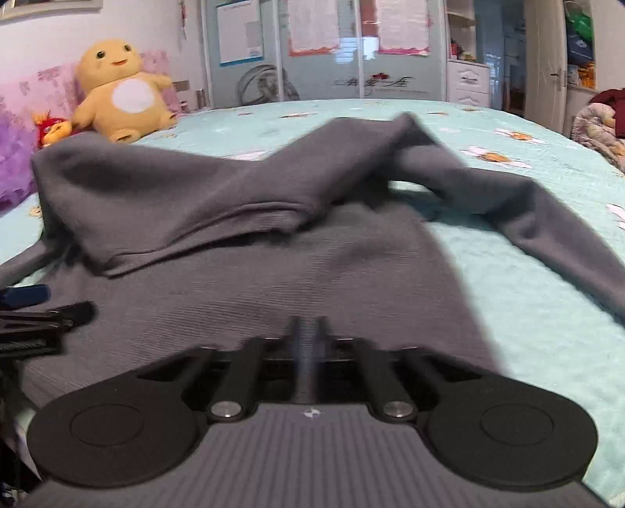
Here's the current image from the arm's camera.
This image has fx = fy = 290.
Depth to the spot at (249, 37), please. Roughly 190.9 centimeters from the viewpoint.
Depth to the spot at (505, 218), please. Roughly 22.1 centimeters from the viewpoint.
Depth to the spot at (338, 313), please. Roughly 15.4 centimeters from the viewpoint.
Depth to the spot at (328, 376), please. Roughly 9.0 centimeters from the viewpoint.
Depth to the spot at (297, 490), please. Roughly 3.7 centimeters from the viewpoint.
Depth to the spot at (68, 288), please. Roughly 18.6 centimeters from the viewpoint.
